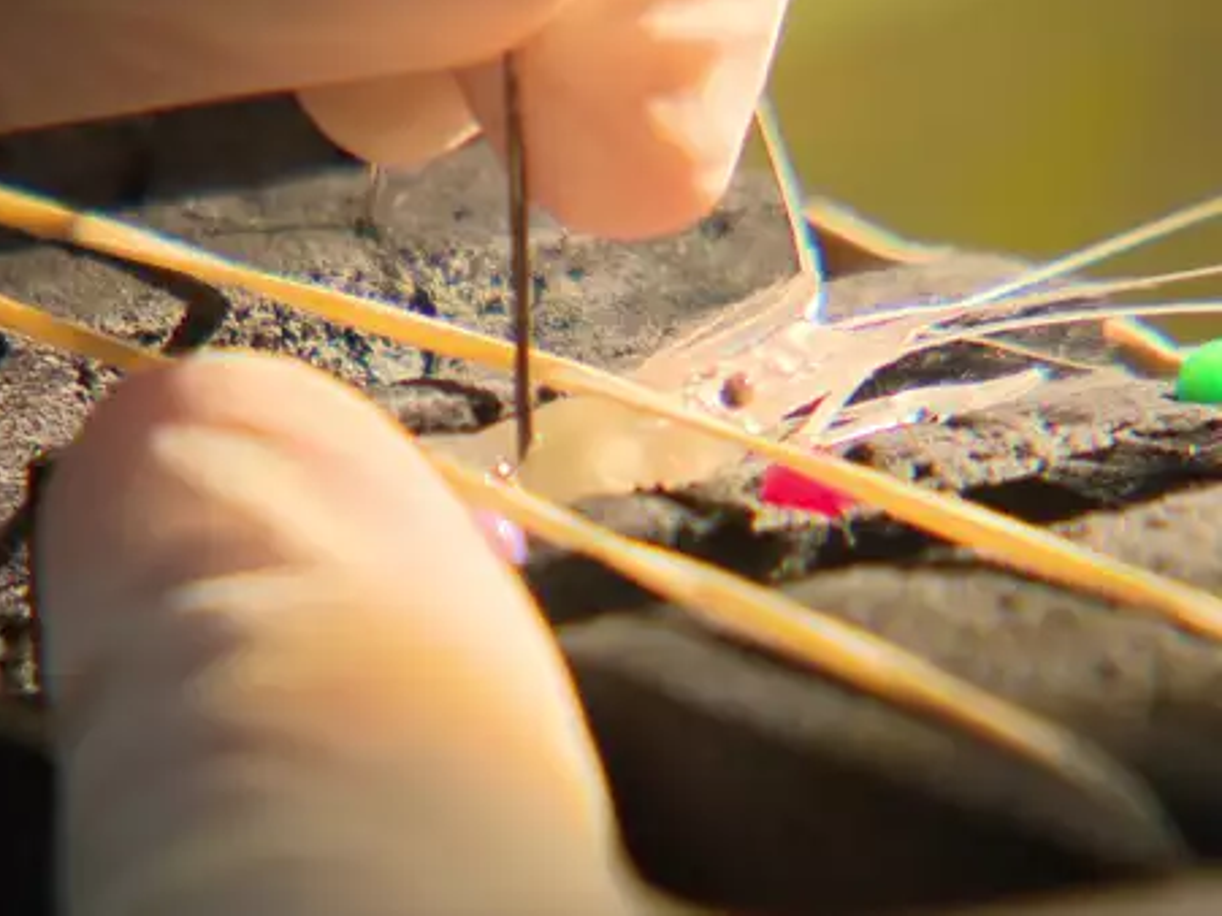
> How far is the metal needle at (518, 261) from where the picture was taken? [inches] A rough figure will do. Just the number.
3
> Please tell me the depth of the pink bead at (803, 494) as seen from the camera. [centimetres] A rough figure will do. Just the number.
8
